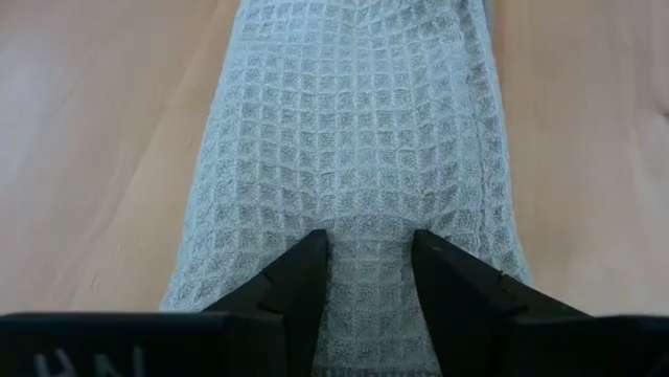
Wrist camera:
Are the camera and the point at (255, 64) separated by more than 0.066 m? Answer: yep
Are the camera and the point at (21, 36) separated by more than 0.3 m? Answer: nope
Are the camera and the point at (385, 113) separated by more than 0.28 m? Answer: nope
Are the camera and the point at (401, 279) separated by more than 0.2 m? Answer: nope
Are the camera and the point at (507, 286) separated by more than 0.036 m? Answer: yep
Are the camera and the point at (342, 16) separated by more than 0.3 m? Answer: nope
